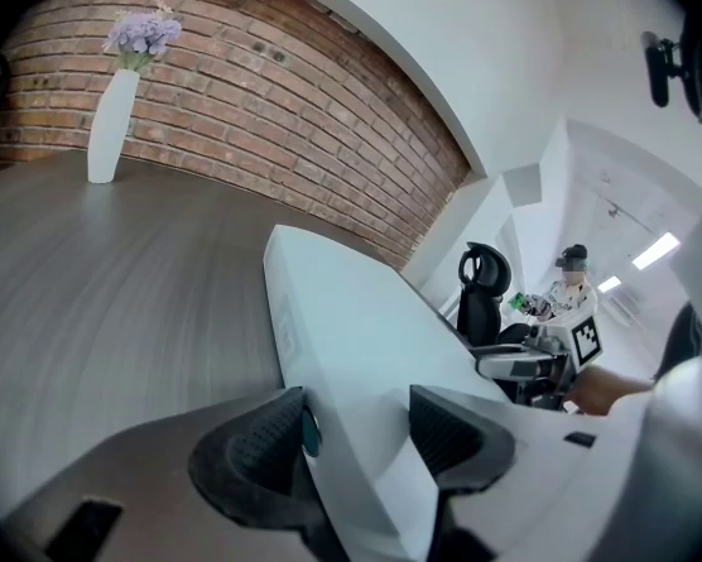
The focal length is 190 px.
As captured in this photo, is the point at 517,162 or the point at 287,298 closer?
the point at 287,298

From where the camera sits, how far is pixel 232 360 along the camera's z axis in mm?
137

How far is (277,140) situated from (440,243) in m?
0.945

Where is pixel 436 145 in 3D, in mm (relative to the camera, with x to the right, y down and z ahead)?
(408, -668, 783)

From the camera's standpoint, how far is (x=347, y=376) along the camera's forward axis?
0.094m

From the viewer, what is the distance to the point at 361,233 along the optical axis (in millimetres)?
917

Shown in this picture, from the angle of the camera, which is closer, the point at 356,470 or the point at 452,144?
the point at 356,470

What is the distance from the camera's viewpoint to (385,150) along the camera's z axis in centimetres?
71.6

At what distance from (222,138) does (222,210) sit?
32.5cm

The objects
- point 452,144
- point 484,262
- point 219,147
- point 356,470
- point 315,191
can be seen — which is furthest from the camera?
point 452,144

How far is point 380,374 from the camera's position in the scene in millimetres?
102

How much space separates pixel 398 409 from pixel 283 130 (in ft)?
2.493

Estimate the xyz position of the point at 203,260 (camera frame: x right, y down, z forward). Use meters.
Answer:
(-0.192, -0.029, 0.216)

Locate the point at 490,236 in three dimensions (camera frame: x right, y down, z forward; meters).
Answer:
(0.934, -0.310, 1.099)

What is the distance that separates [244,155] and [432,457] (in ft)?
2.535

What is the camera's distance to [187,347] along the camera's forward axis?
122 millimetres

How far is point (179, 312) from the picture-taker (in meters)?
0.142

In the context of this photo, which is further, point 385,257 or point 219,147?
point 385,257

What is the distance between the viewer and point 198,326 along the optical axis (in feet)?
0.472

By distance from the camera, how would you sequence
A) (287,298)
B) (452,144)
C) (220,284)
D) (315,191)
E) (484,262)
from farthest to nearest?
(452,144)
(315,191)
(484,262)
(220,284)
(287,298)

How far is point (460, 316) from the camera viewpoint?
0.849 meters

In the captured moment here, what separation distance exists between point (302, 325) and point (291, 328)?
0.50 inches

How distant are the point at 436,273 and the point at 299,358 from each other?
3.555 feet
